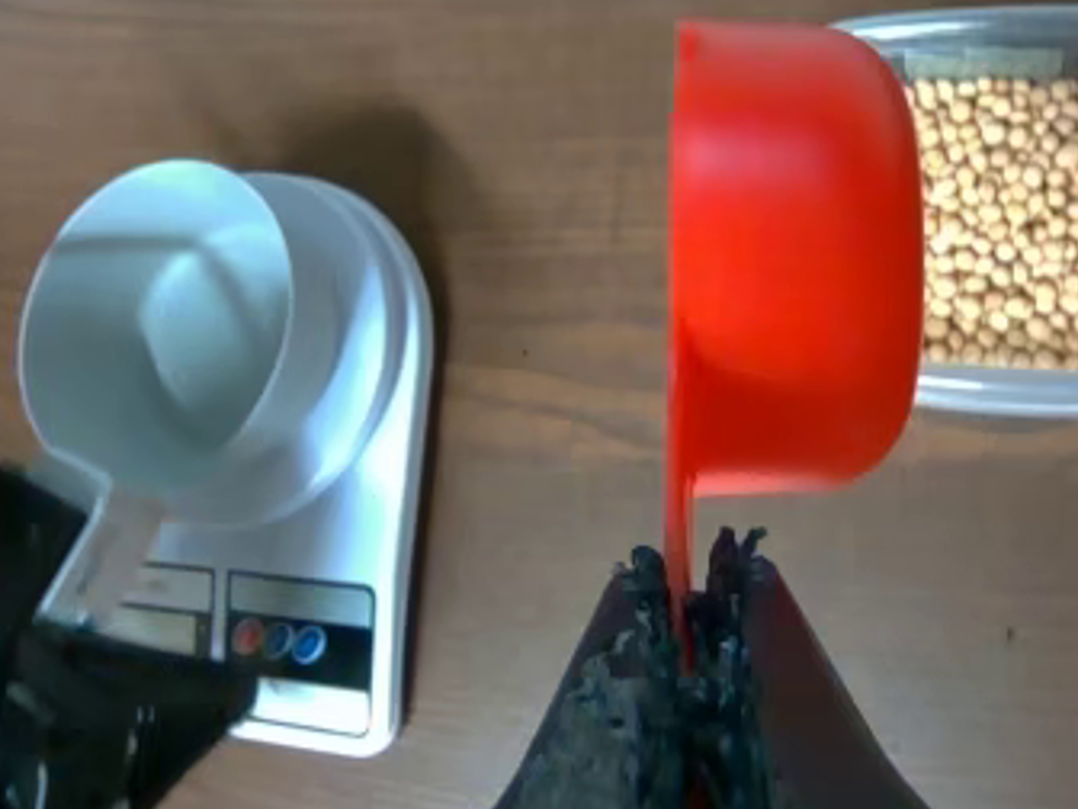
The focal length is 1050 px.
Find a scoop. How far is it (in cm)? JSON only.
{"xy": [790, 136], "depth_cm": 10.2}
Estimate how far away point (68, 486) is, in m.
0.300
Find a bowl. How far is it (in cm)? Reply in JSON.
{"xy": [989, 40], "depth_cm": 32.2}
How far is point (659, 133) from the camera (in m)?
0.420
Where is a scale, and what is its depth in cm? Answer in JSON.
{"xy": [271, 595], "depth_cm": 40.0}
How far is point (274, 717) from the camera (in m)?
0.395
